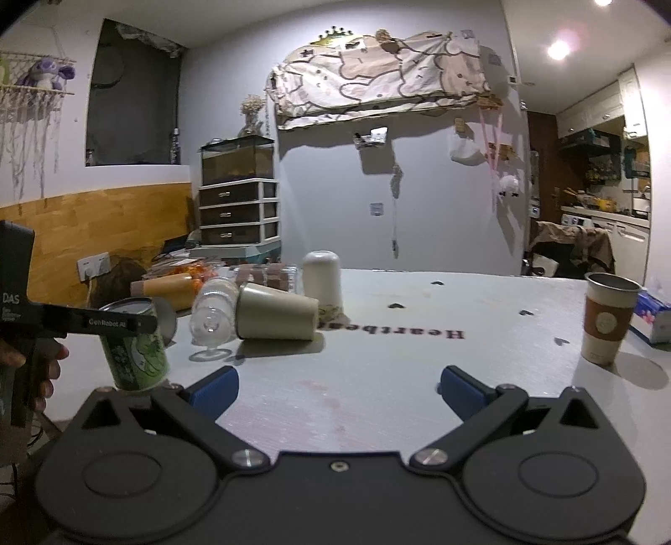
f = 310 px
Seen from the camera, of the white cup at [322, 279] and the white table at [378, 377] the further one is the white cup.
Seen from the camera, of the point at [578, 323] and the brown cup at [168, 287] the further one is the brown cup at [168, 287].
Seen from the camera, of the point at [159, 232] and the sleeved paper cup at [608, 323] the further one is the point at [159, 232].
Seen from the camera, of the point at [414, 193] and the point at [167, 509] the further one is the point at [414, 193].
Seen from the camera, of the point at [222, 122] and the beige cup at [275, 312] the further one is the point at [222, 122].
Seen from the camera, of the point at [181, 157] and the point at [288, 82] the further one is the point at [181, 157].
The actual distance between the brown cup at [168, 287] and the white table at [378, 377] is close to 0.411 meters.
